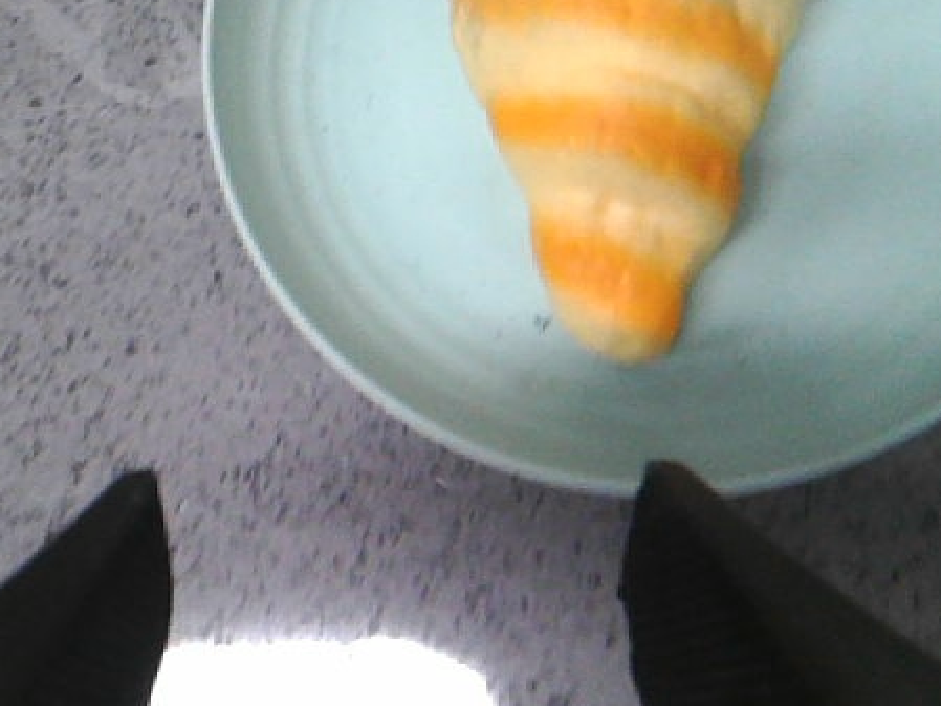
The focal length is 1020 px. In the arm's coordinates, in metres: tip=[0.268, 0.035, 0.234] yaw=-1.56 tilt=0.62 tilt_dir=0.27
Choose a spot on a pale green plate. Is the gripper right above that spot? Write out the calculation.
Pale green plate: at (898, 256)
Spot straight below the gripper: (513, 523)
Offset right in the picture ≈ 0.091 m
Offset up in the picture ≈ 0.056 m
Picture right, in the arm's axes = (cos(yaw), sin(yaw)) = (cos(-1.56), sin(-1.56)) = (0.011, -1.000)
Picture up, in the arm's axes = (-sin(yaw), cos(yaw)) = (1.000, 0.011)
Move = offset right × picture right + offset up × picture up = 0.091 × (0.011, -1.000) + 0.056 × (1.000, 0.011) = (0.057, -0.090) m
Goal = tip + move = (0.268, 0.035) + (0.057, -0.090) = (0.325, -0.055) m
Length of the move = √(0.057² + (-0.090)²) = 0.107 m
Lined up (within 0.02 m)? 0.107 ≥ 0.02, so no
